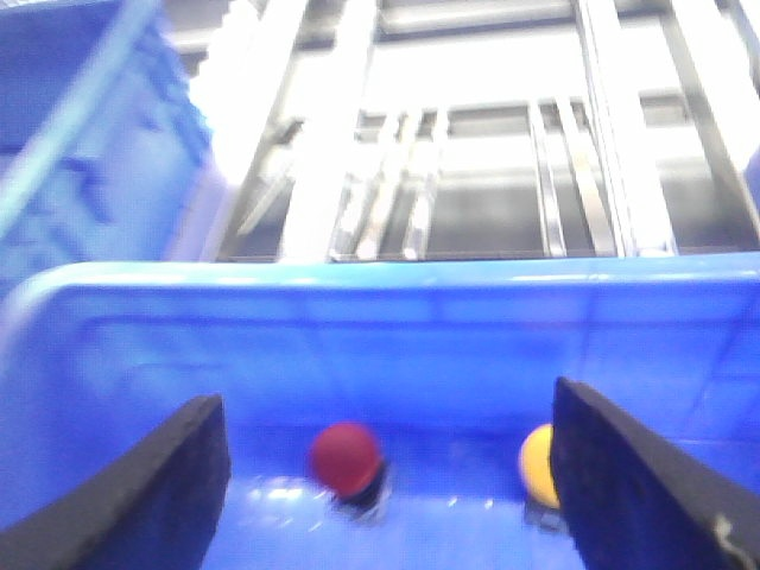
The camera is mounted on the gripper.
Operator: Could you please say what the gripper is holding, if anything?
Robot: It doesn't appear to be holding anything
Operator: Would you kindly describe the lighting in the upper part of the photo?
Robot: Very bright and overexposed
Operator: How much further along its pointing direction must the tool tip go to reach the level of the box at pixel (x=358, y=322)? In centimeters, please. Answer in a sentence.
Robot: The forward offset of the box at pixel (x=358, y=322) from the gripper's fingertips along the gripper's pointing direction is 16.8 centimeters.
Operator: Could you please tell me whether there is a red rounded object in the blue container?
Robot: Yes, there is.
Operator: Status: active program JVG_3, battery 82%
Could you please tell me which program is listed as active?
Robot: JVG_3
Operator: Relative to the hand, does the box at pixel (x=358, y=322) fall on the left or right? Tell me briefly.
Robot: The box at pixel (x=358, y=322) lies to the gripper's left.
